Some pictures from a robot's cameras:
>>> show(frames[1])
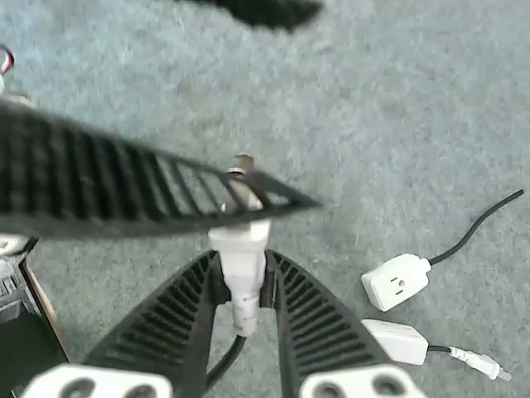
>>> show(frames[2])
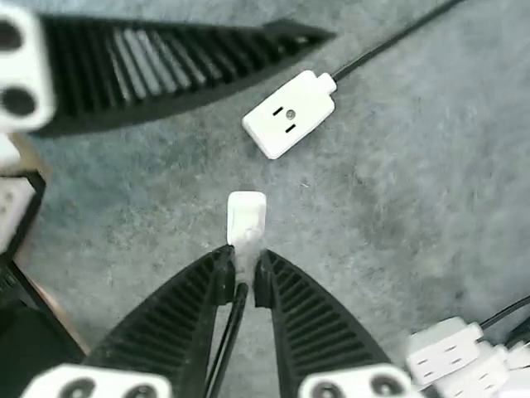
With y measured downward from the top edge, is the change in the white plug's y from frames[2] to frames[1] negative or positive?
positive
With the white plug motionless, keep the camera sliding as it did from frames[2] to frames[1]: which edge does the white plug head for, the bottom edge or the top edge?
the bottom edge
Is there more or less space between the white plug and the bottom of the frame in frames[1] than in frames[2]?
less
